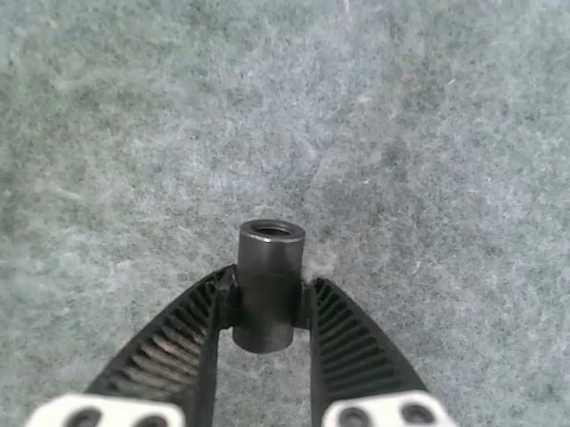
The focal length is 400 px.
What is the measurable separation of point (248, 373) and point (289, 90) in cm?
10.3

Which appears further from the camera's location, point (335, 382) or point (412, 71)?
point (412, 71)

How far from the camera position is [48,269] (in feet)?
0.443

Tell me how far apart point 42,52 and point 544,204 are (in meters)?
0.192

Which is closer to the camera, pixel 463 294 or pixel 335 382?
pixel 335 382

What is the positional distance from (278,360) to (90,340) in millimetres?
65

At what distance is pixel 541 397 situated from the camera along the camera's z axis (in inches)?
6.32

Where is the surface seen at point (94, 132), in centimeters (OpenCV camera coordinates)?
(-6.7, -2.8, 13.7)

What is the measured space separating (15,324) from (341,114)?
134mm

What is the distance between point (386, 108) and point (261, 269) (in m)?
0.079

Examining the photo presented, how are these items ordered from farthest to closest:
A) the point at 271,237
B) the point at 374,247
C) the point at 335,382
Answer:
the point at 374,247 > the point at 271,237 > the point at 335,382

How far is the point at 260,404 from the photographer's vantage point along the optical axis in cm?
14.4

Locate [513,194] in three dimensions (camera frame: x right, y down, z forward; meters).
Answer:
(0.086, -0.008, 0.158)

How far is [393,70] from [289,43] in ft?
0.130

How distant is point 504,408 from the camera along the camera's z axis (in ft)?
0.519

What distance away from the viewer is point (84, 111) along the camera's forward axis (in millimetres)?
137

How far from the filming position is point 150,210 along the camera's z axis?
13.9 cm

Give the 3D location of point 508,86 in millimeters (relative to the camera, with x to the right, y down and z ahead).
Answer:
(84, -50, 156)

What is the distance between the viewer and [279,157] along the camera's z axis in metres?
0.145

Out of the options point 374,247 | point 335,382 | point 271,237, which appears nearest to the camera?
point 335,382

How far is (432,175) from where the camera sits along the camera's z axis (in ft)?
0.501

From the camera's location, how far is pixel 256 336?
121 mm

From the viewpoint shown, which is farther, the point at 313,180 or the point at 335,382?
the point at 313,180
